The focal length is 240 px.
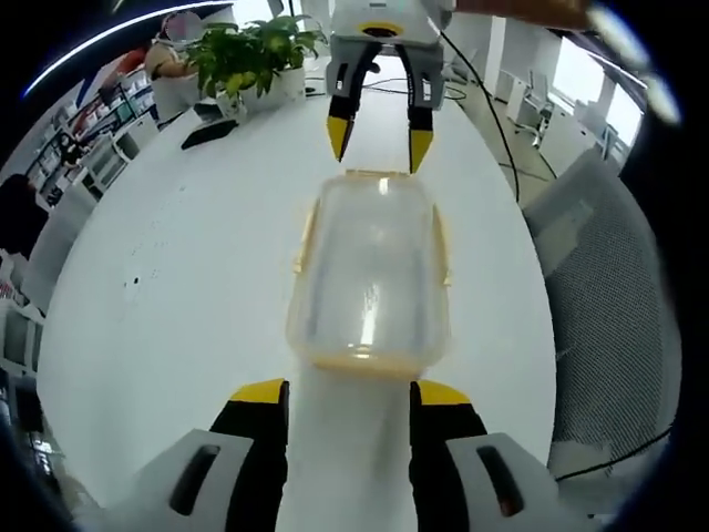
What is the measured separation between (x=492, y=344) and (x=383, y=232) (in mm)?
175

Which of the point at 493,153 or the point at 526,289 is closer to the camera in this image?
the point at 526,289

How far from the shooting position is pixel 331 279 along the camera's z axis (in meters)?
0.242

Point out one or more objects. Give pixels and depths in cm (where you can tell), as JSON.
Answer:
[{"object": "container", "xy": [371, 273], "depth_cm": 24.5}, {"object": "plant", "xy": [249, 50]}]

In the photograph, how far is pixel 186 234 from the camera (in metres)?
0.288

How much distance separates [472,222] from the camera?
278 millimetres

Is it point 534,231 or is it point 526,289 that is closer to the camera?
point 526,289

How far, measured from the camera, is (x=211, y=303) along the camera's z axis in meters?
0.232

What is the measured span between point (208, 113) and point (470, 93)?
14.506 feet

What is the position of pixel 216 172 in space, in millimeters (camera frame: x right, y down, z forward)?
(-256, -194, 363)

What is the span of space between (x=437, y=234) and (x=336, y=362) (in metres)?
0.186

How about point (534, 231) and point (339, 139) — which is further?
point (534, 231)

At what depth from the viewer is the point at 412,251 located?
25.6 cm

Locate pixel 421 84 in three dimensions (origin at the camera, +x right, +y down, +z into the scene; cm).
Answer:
(5.9, -15.9, 14.3)

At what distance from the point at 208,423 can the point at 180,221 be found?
0.308 m

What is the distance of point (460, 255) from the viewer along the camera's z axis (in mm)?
252

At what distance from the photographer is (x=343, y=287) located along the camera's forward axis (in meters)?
0.237

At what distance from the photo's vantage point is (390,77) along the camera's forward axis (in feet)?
2.174
